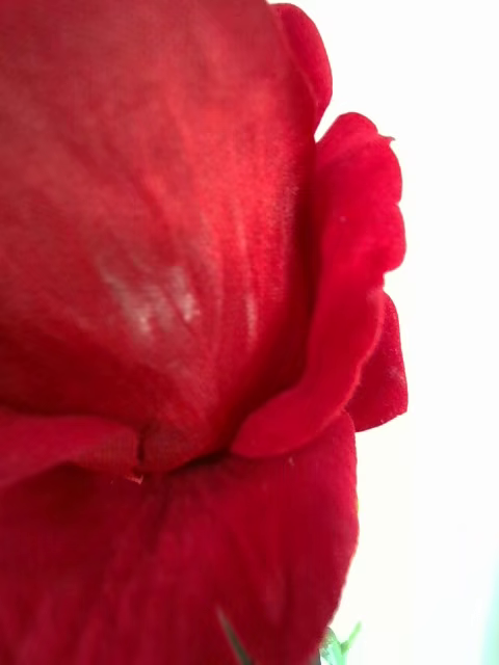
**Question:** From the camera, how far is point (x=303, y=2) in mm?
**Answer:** Roughly 130 millimeters.

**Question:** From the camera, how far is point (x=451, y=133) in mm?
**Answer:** Roughly 138 millimeters.

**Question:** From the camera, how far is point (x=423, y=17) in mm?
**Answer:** Roughly 129 millimeters.

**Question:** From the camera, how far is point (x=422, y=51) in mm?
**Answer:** Roughly 131 millimeters.

